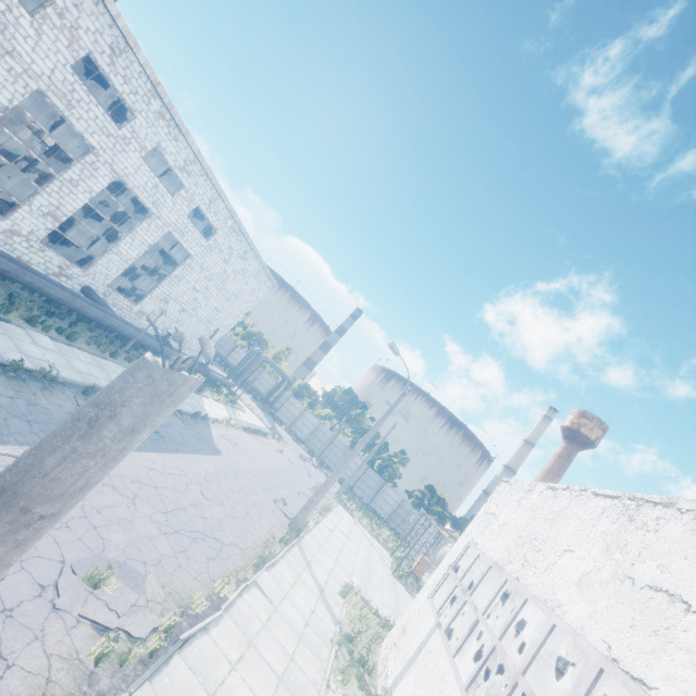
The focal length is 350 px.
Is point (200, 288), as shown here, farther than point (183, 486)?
Yes

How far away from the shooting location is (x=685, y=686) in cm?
395

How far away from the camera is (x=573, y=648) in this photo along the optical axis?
3506 cm

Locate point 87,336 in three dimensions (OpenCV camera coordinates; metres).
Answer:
(-12.68, -0.56, 16.94)

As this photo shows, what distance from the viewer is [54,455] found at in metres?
1.95

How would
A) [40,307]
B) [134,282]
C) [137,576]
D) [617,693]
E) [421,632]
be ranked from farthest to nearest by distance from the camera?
[617,693] → [134,282] → [40,307] → [421,632] → [137,576]

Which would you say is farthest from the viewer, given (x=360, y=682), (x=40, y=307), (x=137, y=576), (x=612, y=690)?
(x=40, y=307)

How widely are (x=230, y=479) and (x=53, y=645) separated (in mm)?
10977

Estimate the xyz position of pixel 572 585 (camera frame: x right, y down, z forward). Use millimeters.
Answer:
(4265, 4513, 6609)

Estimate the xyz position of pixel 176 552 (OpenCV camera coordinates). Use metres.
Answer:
(-4.34, 5.19, 8.81)

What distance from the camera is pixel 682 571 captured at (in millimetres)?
4941

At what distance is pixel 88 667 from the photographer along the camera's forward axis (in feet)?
17.0

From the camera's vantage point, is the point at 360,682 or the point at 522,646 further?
the point at 522,646

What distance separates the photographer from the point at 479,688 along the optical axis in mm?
11828

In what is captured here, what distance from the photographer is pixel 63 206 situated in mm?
17094

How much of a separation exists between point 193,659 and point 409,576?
22.0 m

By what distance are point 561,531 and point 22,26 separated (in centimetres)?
2358

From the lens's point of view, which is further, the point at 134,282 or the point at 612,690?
the point at 134,282

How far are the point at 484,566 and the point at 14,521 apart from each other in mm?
15363

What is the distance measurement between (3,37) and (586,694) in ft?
77.5

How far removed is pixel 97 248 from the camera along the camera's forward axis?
26781 mm

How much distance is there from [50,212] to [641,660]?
2443 centimetres

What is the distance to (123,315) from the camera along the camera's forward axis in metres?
23.8
